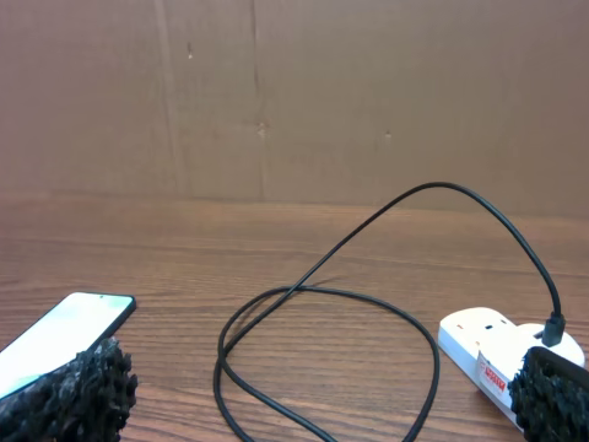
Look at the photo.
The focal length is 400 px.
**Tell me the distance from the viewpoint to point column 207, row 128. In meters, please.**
0.629 meters.

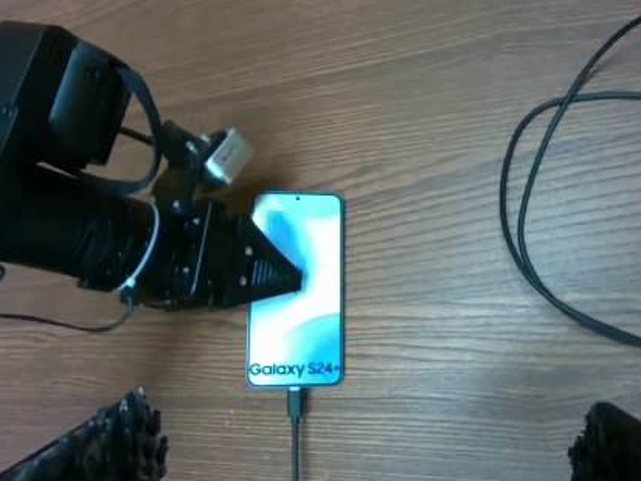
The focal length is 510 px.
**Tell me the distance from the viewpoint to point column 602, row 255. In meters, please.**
0.350 meters.

